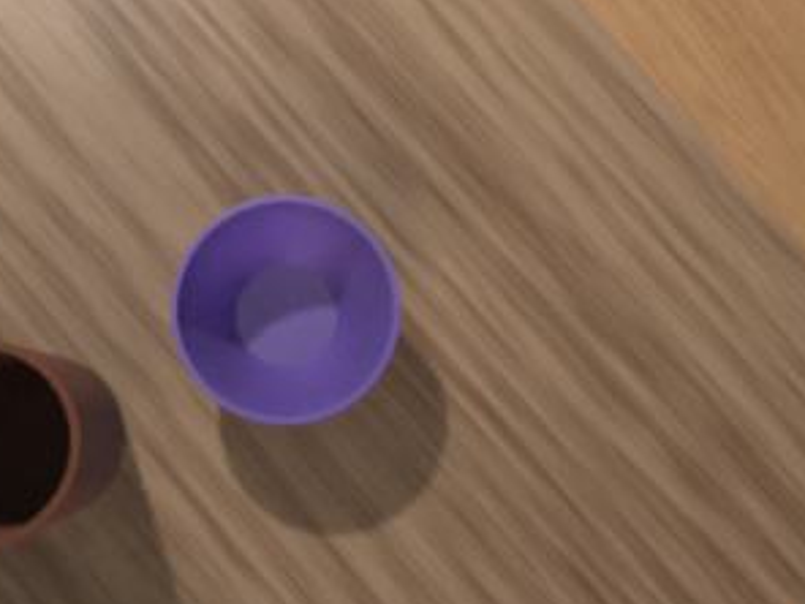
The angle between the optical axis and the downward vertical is 7 deg.
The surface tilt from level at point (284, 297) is 0 deg.
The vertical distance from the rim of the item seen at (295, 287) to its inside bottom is 38mm.
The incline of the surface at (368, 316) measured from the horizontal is 60 deg.
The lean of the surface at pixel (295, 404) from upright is 27 deg.
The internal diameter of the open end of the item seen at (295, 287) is 86mm.
